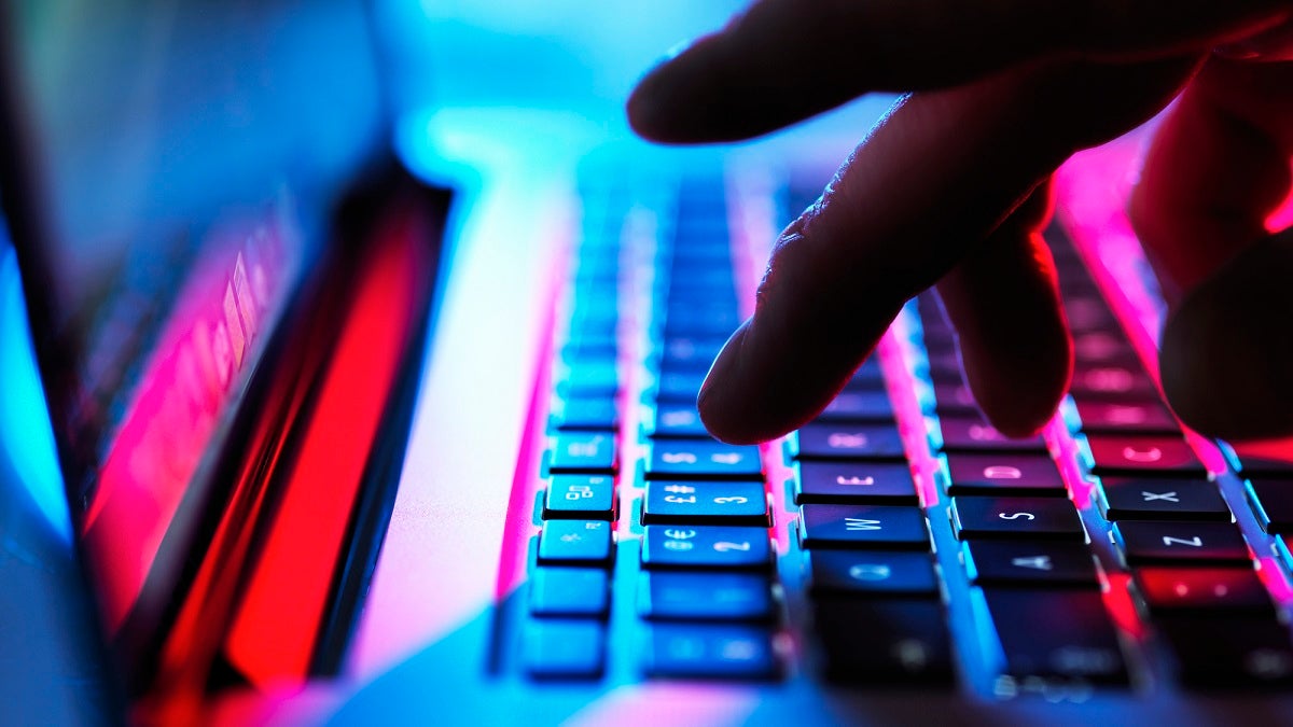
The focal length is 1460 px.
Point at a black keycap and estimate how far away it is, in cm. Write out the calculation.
Position in the image: (885, 641)
Edge pixels: (814, 629), (950, 649)
Size in the image = √((950 - 814)² + (649 - 629)²) = 137 px
Real size ≈ 1.5 cm
Distance from the camera = focal length × real size / size in the image = 1460 × 1.5 / 137 = 16.0 cm
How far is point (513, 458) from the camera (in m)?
0.19
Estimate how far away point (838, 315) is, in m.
0.16
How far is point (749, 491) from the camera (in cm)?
18.2
